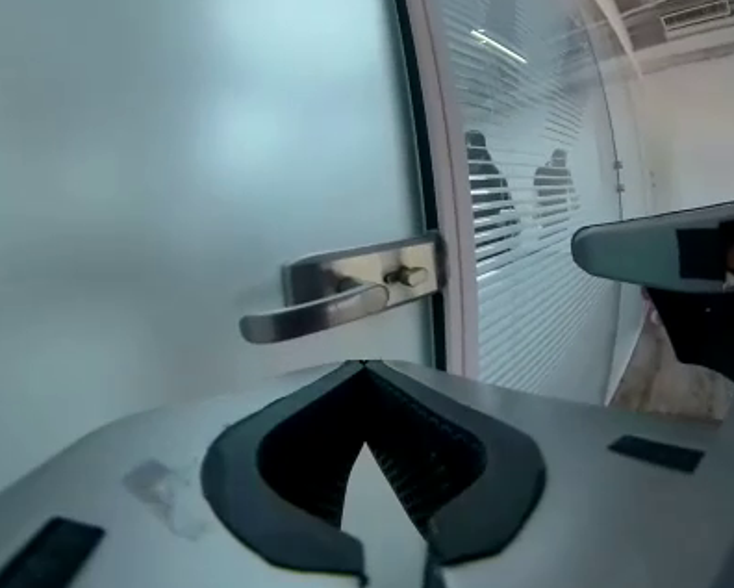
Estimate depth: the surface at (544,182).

18.8 in

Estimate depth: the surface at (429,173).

11.9 in

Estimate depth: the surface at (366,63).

9.5 in

